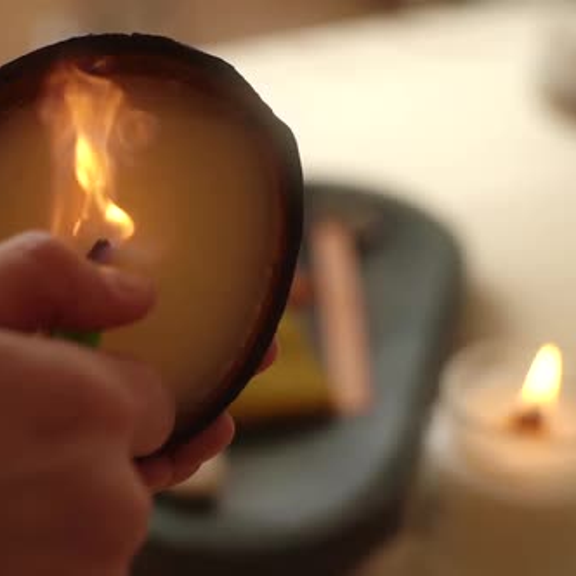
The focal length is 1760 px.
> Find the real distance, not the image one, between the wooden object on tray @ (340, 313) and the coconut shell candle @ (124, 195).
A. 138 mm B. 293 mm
B. 293 mm
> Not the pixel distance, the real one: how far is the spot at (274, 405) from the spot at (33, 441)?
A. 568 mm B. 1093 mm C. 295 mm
C. 295 mm
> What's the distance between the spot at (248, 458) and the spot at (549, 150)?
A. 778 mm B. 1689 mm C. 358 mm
C. 358 mm
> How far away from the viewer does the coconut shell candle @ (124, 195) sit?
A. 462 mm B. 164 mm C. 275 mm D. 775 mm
A. 462 mm
